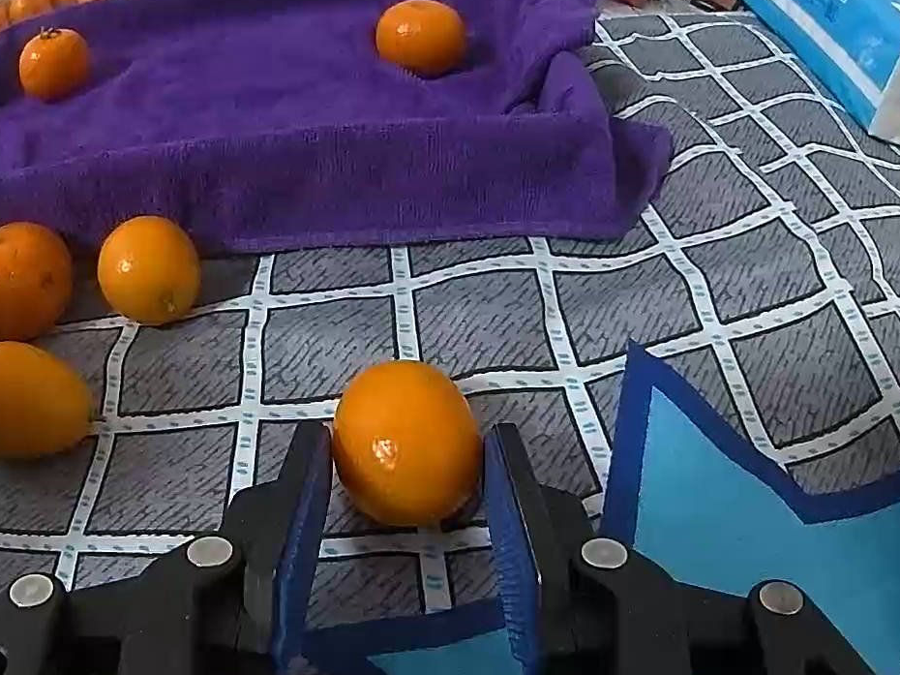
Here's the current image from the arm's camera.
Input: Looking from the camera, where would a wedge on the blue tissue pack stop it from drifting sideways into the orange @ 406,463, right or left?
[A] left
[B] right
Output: A
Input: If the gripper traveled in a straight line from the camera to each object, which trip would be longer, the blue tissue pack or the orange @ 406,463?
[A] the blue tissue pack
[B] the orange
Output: A
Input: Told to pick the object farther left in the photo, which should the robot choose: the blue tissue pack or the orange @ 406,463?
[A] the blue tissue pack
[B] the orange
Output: B
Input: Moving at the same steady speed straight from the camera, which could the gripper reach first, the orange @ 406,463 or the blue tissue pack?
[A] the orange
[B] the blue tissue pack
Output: A
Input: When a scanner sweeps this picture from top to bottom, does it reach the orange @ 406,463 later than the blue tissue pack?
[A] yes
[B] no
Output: A
